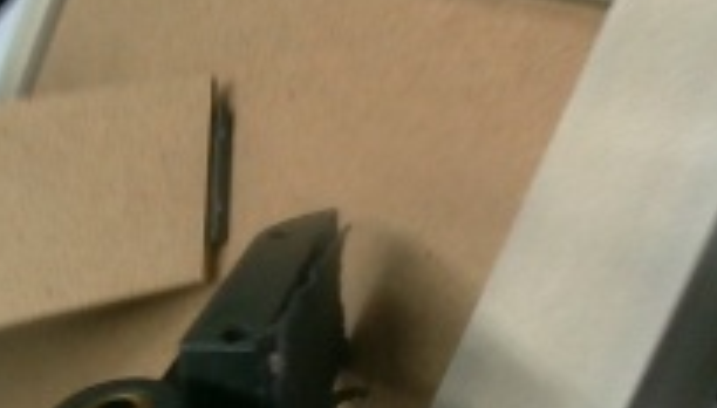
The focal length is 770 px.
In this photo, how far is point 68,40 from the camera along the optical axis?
0.259 metres

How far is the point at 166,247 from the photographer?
0.152 meters

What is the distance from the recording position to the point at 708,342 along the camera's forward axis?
0.232 feet

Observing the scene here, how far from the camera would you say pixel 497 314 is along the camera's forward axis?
0.080 meters

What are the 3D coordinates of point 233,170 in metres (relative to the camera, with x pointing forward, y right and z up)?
(0.162, -0.025, 0.007)

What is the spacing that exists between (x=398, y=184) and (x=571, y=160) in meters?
0.048

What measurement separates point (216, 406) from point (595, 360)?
3.6 centimetres

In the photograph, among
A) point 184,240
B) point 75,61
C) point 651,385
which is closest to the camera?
point 651,385

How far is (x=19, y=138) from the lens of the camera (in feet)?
0.531

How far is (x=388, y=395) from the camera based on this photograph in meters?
0.097

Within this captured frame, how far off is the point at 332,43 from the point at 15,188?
0.071 m

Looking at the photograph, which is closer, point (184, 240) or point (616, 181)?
point (616, 181)

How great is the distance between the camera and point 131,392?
2.86 inches

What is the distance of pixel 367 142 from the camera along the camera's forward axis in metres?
0.131

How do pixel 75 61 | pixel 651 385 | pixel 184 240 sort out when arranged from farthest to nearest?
pixel 75 61, pixel 184 240, pixel 651 385

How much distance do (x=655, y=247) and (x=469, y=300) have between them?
0.027m

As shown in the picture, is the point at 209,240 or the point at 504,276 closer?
the point at 504,276

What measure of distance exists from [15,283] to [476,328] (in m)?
0.108

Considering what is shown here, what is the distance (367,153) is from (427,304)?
0.042 metres

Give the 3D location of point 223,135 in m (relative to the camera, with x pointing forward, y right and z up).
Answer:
(0.164, -0.028, 0.014)

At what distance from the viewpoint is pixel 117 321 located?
0.577 ft

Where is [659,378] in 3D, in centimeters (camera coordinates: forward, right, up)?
(6.8, 2.8, -1.6)

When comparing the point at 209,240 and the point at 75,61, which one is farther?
the point at 75,61
